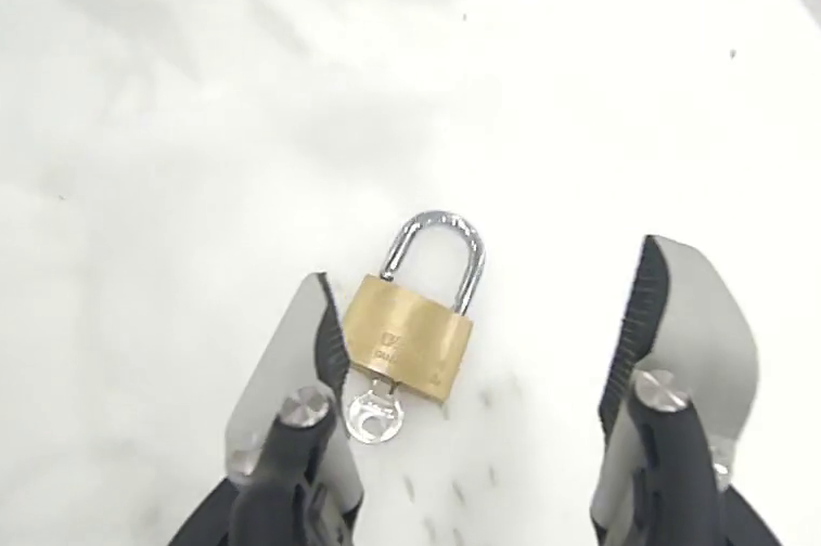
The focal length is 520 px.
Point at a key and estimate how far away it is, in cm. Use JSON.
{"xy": [374, 414], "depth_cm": 19.1}
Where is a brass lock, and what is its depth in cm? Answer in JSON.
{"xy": [409, 335], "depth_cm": 19.1}
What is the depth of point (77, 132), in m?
0.209
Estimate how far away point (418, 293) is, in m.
0.212
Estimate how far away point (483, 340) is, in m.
0.210
